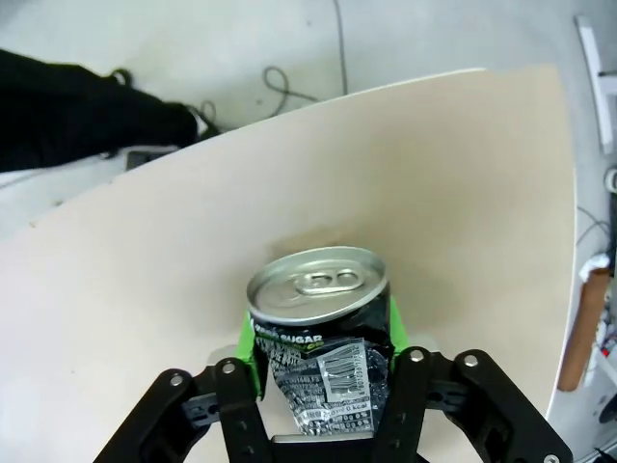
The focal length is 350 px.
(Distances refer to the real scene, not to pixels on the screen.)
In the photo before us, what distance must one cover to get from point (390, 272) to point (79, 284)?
160 mm

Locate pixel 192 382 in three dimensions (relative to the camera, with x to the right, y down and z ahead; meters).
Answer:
(-0.036, 0.045, 0.099)

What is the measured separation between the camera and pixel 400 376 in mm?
94

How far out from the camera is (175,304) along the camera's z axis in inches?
6.35

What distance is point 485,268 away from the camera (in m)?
0.151

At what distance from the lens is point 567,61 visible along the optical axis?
2.629 ft

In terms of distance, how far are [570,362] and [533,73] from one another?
5.527 feet

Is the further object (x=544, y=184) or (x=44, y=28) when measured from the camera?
(x=44, y=28)

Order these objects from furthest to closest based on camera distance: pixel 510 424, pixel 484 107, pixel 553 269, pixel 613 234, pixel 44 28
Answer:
pixel 613 234, pixel 44 28, pixel 553 269, pixel 484 107, pixel 510 424

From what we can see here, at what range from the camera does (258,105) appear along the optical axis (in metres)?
0.898

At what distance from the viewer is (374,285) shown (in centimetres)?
12.2

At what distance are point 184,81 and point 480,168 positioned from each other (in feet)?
3.090

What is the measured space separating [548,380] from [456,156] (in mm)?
167

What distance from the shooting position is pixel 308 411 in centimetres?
12.1

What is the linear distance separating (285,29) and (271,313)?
0.913 meters

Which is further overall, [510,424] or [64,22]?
[64,22]

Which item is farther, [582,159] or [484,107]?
[582,159]

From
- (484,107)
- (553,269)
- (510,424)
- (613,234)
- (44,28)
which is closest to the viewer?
(510,424)

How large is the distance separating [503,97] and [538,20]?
1086 mm

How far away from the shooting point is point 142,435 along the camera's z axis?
0.253 feet

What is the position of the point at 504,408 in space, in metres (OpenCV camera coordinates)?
(0.053, 0.046, 0.077)

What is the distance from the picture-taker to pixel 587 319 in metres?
1.129

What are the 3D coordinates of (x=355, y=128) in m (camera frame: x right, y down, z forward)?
(0.018, -0.042, 0.131)
